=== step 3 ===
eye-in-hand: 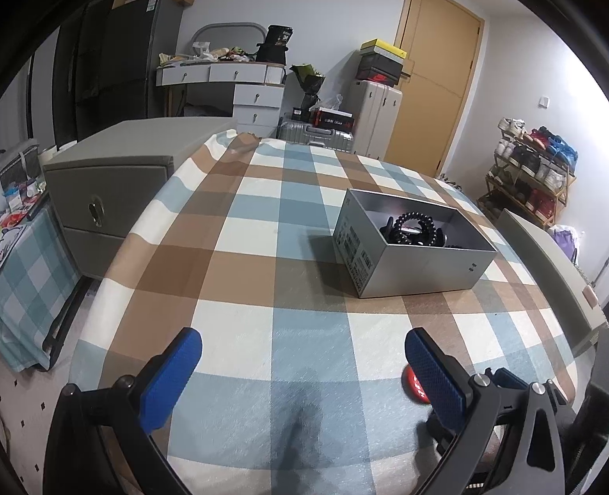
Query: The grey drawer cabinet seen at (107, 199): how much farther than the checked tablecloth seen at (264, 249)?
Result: Approximately 3.5 inches.
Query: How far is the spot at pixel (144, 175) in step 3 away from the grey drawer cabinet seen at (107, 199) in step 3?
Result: Around 4.6 inches.
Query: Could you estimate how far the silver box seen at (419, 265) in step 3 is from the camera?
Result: 8.0 inches from the camera.
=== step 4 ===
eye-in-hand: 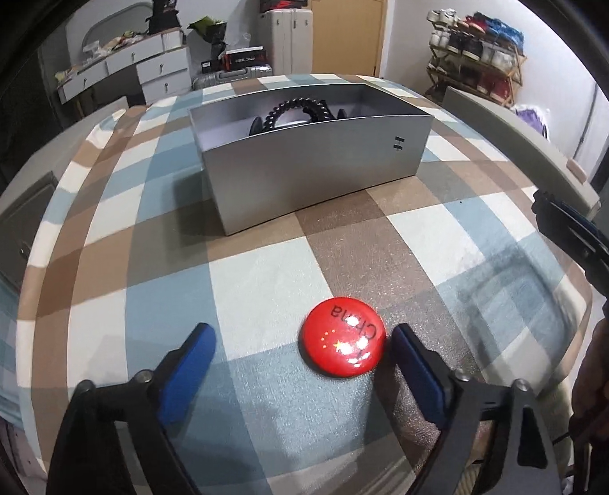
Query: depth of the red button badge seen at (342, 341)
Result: It's roughly 4.2 inches from the lens.
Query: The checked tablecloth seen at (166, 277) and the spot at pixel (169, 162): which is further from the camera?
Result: The spot at pixel (169, 162) is deeper.
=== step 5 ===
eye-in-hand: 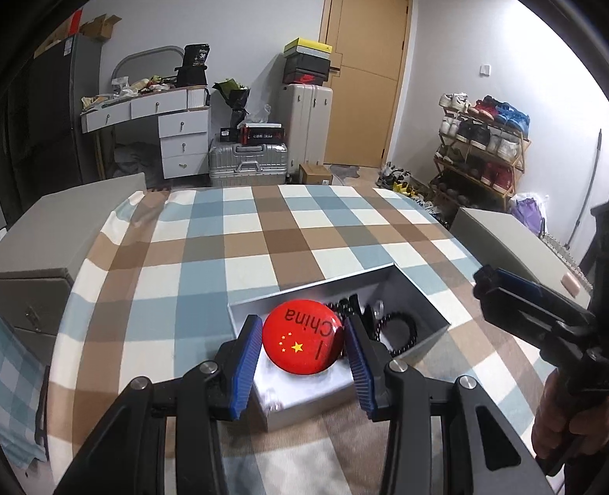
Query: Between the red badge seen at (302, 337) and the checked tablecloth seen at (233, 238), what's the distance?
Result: roughly 11.2 inches
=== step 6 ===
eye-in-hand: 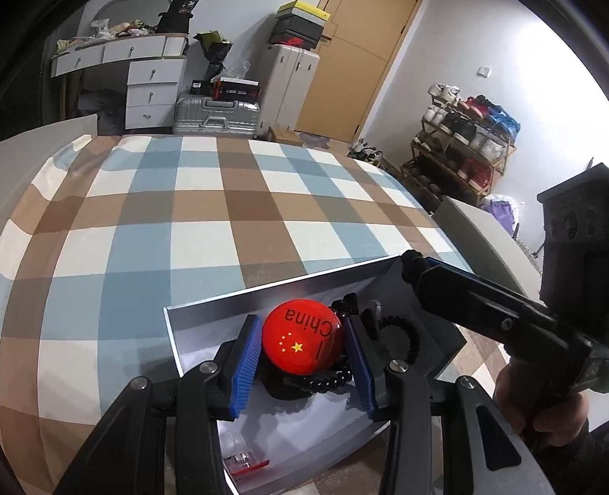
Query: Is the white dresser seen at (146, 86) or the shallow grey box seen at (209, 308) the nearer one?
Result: The shallow grey box.
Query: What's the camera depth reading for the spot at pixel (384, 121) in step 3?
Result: 59.3 inches or so.
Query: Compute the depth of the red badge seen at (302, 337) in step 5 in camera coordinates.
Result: Its depth is about 4.5 inches.
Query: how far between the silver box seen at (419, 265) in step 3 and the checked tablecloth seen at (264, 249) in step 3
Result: It's about 6.1 inches.
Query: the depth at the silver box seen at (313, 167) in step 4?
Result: Approximately 5.8 inches.
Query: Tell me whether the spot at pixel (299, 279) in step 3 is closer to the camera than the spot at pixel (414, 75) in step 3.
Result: Yes.
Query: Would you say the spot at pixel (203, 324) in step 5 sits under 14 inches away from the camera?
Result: Yes.
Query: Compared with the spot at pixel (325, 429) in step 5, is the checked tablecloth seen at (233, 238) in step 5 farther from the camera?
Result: Yes.
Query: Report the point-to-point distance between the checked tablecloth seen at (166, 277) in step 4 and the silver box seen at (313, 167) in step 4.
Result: Around 4.6 inches, point to point.
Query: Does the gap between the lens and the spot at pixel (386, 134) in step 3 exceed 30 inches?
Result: Yes.
